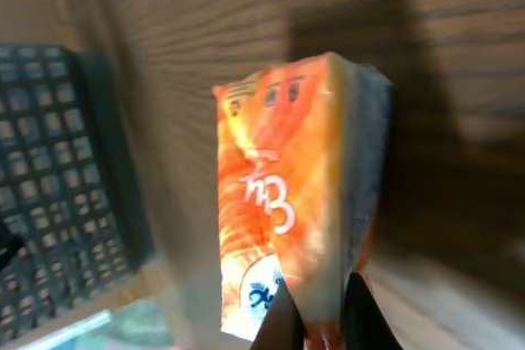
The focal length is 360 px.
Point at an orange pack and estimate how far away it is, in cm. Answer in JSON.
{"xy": [303, 113], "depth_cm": 7.8}
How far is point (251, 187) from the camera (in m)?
0.097
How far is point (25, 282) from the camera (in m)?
0.445
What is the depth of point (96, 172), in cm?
47.3
